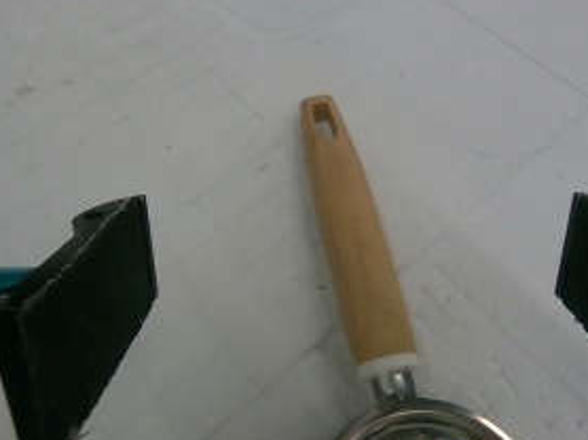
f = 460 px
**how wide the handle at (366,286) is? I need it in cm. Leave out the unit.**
2.1

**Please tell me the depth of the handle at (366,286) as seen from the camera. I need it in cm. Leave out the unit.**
15.2

